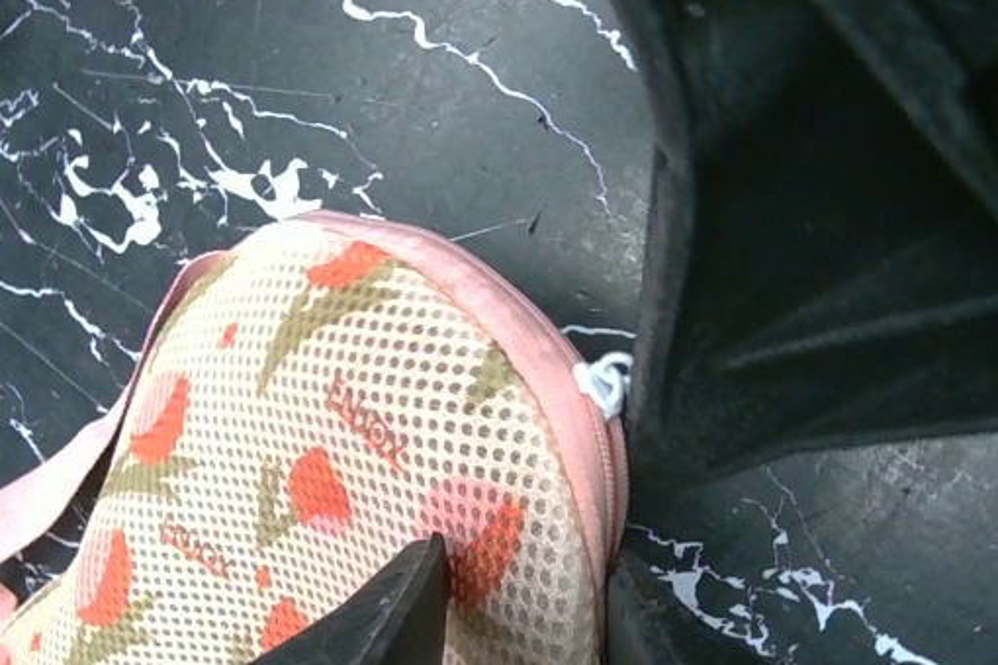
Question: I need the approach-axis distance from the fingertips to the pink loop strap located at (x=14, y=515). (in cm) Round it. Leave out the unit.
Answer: 9

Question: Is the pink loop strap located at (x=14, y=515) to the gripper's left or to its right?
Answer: left

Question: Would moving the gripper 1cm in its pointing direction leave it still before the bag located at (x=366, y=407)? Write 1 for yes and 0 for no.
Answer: 1

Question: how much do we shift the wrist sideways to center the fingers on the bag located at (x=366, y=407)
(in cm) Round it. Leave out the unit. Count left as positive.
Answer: +3

